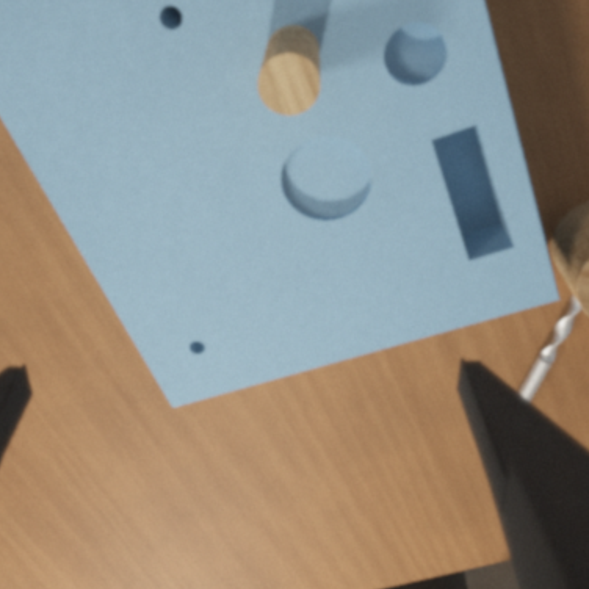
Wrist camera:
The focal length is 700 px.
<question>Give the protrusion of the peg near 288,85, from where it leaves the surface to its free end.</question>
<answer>4 centimetres</answer>
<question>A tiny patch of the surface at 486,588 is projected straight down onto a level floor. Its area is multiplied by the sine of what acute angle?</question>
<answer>0 deg</answer>
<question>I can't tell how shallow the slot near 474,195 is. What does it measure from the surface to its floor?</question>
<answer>2 centimetres</answer>
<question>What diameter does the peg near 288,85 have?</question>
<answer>2 centimetres</answer>
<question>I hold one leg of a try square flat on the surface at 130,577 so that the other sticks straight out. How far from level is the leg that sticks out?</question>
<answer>90 deg</answer>
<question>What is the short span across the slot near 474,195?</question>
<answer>2 centimetres</answer>
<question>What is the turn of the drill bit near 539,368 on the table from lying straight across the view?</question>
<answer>74 deg</answer>
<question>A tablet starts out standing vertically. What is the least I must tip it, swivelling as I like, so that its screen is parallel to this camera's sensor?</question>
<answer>57 deg</answer>
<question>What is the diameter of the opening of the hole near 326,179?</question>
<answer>3 centimetres</answer>
